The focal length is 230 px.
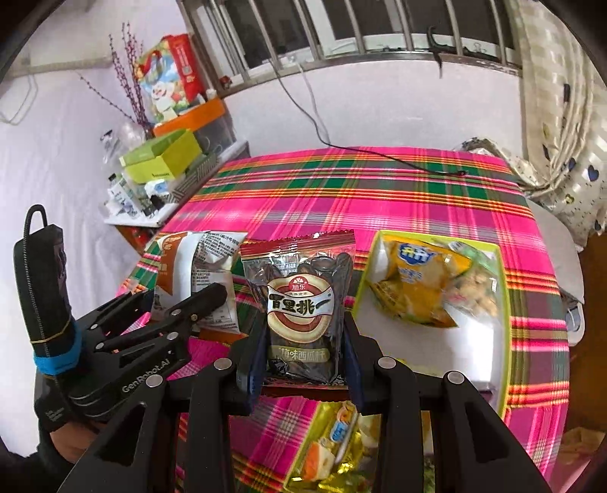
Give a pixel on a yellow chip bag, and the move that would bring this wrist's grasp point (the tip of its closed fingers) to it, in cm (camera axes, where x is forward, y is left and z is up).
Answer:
[417,288], offset (4.9, -9.6, 1.1)

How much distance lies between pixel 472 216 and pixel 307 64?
2.094ft

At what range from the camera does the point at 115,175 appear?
0.560 m

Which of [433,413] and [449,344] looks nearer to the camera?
[433,413]

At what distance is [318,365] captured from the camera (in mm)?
97

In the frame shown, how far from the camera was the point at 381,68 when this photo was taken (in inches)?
18.12

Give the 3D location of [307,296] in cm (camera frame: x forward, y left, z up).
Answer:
(10.7, -0.2, -1.8)

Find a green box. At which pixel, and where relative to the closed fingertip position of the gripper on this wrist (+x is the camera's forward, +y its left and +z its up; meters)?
(163, 159), offset (0.395, 0.388, 0.310)

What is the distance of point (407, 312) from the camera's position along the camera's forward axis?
185 millimetres

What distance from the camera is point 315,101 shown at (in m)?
0.623

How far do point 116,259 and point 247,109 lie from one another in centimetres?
104.0

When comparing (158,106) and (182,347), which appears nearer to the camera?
(182,347)

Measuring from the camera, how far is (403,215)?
0.313 metres

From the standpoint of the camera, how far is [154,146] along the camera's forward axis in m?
0.505

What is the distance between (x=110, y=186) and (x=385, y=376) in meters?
0.889

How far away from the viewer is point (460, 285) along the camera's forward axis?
167 mm

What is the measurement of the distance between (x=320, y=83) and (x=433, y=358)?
743mm

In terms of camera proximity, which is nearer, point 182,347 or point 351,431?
point 182,347

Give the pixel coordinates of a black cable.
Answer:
(398, 161)

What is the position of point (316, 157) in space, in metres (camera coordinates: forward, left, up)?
(0.510, -0.033, 0.235)

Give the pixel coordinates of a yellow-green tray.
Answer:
(497, 364)
